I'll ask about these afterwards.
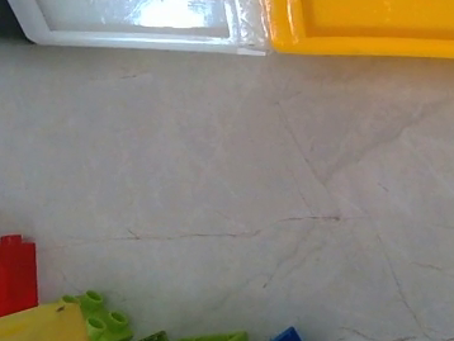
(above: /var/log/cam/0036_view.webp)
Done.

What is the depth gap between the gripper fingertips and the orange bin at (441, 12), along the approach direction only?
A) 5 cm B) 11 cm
B) 11 cm
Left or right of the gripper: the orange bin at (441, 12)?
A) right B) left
A) right
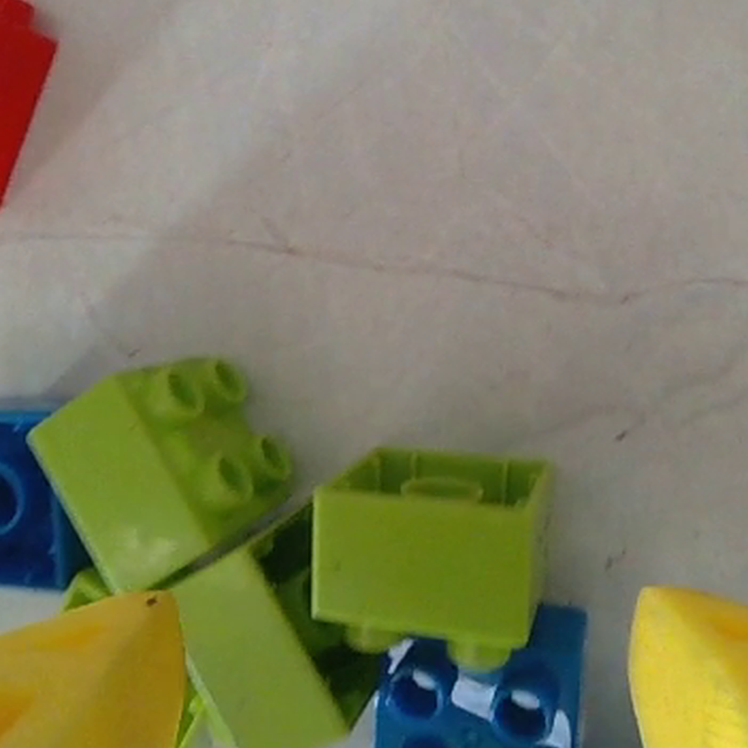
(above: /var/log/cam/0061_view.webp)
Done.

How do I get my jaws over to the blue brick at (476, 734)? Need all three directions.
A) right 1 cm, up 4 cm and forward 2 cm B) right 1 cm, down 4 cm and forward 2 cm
B) right 1 cm, down 4 cm and forward 2 cm
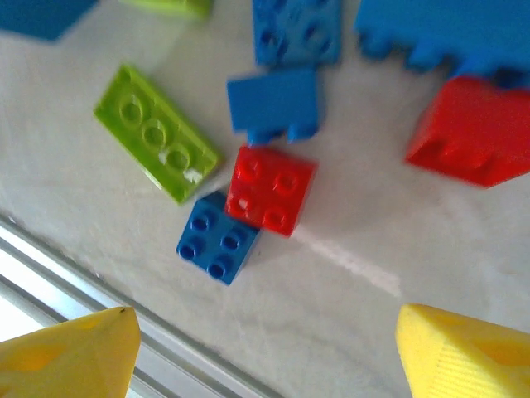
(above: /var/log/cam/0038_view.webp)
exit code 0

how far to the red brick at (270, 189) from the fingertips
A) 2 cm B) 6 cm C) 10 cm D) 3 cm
B) 6 cm
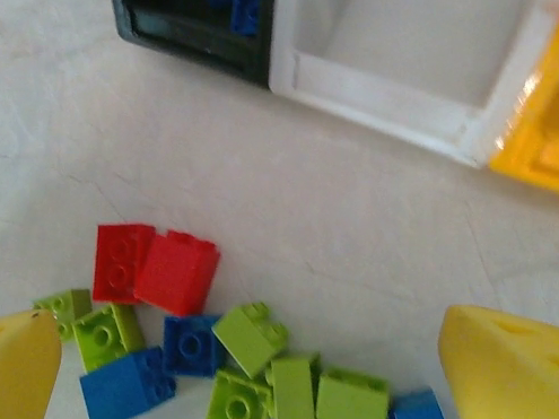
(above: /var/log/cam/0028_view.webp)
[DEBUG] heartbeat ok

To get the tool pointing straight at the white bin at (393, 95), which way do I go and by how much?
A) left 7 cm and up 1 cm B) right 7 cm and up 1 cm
B) right 7 cm and up 1 cm
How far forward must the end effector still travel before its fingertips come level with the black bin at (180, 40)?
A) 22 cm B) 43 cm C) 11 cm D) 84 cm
A) 22 cm
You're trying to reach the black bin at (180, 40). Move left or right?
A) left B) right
A) left
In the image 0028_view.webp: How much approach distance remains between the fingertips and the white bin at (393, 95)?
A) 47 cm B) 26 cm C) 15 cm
C) 15 cm
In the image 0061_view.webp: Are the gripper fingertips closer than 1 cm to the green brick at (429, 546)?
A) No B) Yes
A) No
